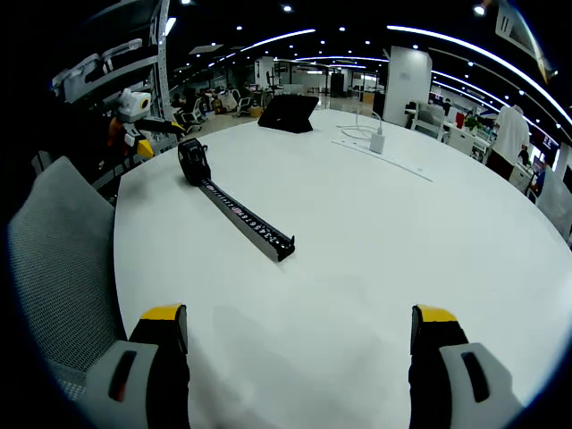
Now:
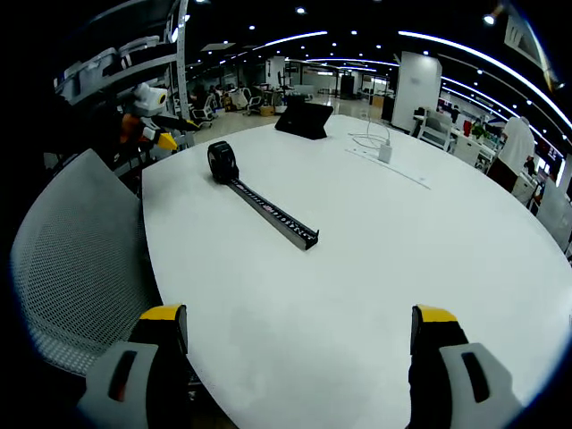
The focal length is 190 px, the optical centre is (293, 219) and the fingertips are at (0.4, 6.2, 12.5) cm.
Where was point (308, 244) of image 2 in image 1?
[281, 254]
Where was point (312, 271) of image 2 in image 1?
[286, 283]
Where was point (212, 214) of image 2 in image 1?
[177, 220]
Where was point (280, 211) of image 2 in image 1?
[250, 213]
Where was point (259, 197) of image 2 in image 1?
[229, 198]
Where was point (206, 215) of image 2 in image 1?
[172, 221]
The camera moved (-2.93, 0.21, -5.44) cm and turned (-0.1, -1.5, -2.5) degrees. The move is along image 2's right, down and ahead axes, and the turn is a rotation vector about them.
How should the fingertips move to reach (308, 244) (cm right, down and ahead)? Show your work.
In image 1: (281, 254)
Lens distortion: small
Without the rotation = (281, 254) rotated by (0.1, 1.5, 2.5) degrees = (284, 253)
Shift in x = 284 - 308 = -24 px
Pixels from centre = 284 - 293 = -9 px
Depth = (focal length * move right - pixels from centre * move ahead) / shift = (190 * (-2.93) - (-9) * (-5.44)) / (-24) = (-556.7 - 48.96) / (-24) = -605.66 / (-24) = 25.2 cm
Right of the camera = (x - centre x) * depth / focal length = (308 - 293) * 25.2 / 190 = 2.0 cm
Down from the camera = (y - centre y) * depth / focal length = (244 - 219) * 25.2 / 190 = 3.3 cm
From the fingertips = (right, down, depth) - fingertips = (2.0, 3.3, 25.2) - (0.4, 6.2, 12.5) = (1.6, -2.9, 12.7) cm
Between the fingers? no
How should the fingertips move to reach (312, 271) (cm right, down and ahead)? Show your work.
In image 1: (286, 283)
Lens distortion: small
Without the rotation = (286, 283) rotated by (0.1, 1.5, 2.5) degrees = (288, 282)
Shift in x = 288 - 312 = -24 px
Pixels from centre = 288 - 293 = -5 px
Depth = (focal length * move right - pixels from centre * move ahead) / shift = (190 * (-2.93) - (-5) * (-5.44)) / (-24) = (-556.7 - 27.2) / (-24) = -583.9 / (-24) = 24.3 cm
Right of the camera ≈ 2.5 cm
Down from the camera ≈ 6.8 cm
From the fingertips = (right, down, depth) - fingertips = (2.5, 6.8, 24.3) - (0.4, 6.2, 12.5) = (2.1, 0.6, 11.8) cm
Between the fingers? no
